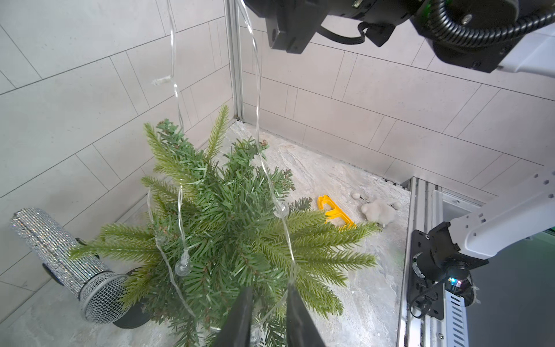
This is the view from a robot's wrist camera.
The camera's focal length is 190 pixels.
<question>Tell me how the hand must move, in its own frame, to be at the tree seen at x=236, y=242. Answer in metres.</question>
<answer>The fingertips will meet the tree seen at x=236, y=242 after a gripper-frame move of 0.037 m to the left, 0.060 m down and 0.094 m forward.</answer>
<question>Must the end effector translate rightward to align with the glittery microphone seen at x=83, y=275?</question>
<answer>No</answer>
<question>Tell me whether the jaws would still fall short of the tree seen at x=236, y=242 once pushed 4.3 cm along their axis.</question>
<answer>Yes</answer>
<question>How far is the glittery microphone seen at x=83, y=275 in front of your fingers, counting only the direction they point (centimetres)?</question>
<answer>The glittery microphone seen at x=83, y=275: 9.5 cm.</answer>
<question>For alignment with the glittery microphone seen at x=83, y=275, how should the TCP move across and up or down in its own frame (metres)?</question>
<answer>Move the gripper 0.221 m to the left and 0.108 m down.</answer>
